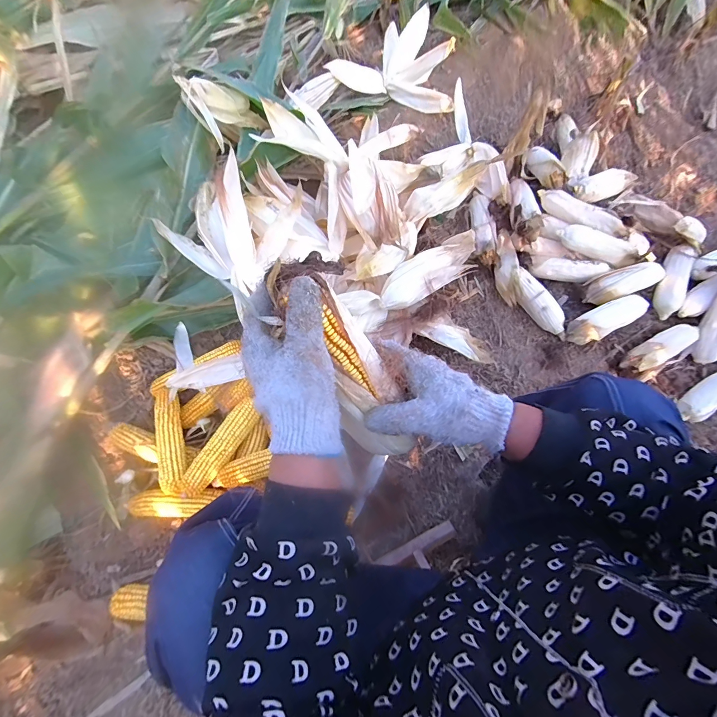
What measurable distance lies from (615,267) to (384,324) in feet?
2.187

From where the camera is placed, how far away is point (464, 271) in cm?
79.1

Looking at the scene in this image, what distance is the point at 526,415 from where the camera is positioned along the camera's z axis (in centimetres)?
35.2

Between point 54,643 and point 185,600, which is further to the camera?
point 54,643

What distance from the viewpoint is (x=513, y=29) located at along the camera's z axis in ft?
3.670

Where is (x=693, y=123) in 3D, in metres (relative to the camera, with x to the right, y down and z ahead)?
(1.143, -0.802, 1.189)

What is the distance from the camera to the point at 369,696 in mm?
278

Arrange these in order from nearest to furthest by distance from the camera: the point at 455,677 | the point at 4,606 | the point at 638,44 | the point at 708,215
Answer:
the point at 455,677
the point at 4,606
the point at 708,215
the point at 638,44

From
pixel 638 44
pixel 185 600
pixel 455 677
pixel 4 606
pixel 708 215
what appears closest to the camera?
pixel 455 677

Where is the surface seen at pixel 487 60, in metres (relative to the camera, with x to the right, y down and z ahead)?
(0.402, -0.929, 1.083)

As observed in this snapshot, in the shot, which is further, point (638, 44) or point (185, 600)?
point (638, 44)

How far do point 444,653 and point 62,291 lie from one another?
88.9cm

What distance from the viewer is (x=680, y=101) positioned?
1.225 meters

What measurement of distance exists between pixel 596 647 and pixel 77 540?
2.895 ft

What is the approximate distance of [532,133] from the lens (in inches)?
36.81

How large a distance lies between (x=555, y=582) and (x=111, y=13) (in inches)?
69.57

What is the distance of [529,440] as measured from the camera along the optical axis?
335mm

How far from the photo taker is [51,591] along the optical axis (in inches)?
25.83

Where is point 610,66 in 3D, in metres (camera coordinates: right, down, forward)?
(0.849, -0.985, 1.176)

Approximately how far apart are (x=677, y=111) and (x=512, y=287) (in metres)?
1.032

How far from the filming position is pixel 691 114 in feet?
3.996

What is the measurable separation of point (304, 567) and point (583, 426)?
27.9cm
